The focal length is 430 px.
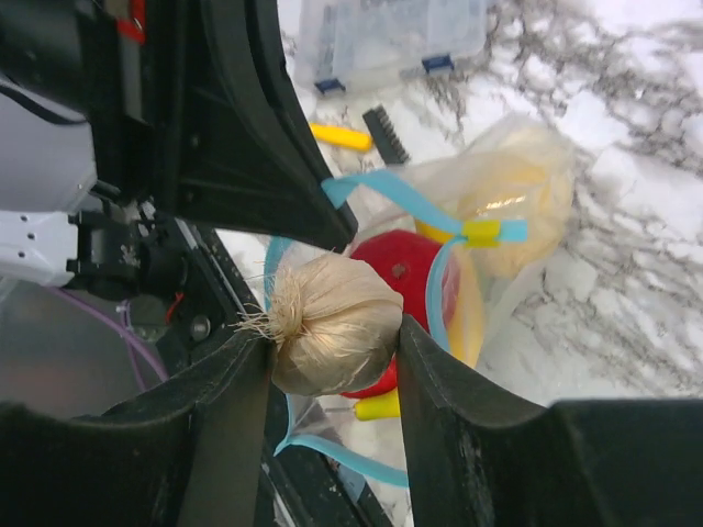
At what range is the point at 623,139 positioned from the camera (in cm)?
35.1

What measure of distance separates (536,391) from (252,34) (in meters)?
0.327

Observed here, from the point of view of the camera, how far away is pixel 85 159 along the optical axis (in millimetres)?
681

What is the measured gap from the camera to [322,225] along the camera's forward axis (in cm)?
19.6

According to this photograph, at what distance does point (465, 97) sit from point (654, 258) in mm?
221

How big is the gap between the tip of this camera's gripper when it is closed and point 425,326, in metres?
0.088

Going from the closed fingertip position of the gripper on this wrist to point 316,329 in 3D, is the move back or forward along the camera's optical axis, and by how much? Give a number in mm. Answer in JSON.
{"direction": "back", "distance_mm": 24}

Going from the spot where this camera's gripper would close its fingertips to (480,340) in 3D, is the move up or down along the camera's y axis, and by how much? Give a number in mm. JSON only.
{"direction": "down", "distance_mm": 29}

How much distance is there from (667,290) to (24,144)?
0.786 m

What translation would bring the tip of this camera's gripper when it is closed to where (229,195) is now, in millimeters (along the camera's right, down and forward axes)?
(-49, -50, 40)

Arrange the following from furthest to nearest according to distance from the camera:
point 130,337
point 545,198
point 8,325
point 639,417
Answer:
point 8,325, point 130,337, point 545,198, point 639,417

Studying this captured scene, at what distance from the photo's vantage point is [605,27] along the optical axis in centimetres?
37.2

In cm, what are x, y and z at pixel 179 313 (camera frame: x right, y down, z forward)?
(-21.7, 5.9, 53.5)

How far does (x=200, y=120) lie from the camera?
160mm

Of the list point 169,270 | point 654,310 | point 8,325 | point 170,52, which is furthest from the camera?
point 8,325

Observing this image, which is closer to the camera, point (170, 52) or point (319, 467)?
point (170, 52)

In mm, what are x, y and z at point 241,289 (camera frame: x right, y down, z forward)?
(-132, 27, 503)

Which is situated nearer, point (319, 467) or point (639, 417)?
point (639, 417)

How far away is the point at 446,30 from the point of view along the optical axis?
395 millimetres

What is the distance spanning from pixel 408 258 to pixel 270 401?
0.292 meters

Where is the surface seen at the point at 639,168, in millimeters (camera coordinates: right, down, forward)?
(229, -78, 342)

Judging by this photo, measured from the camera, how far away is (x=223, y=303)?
50.5 centimetres

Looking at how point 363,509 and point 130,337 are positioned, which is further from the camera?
point 130,337

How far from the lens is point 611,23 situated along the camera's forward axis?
1.214 feet

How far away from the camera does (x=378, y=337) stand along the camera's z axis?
127 mm

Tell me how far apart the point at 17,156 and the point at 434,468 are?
0.755 metres

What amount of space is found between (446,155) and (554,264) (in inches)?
5.66
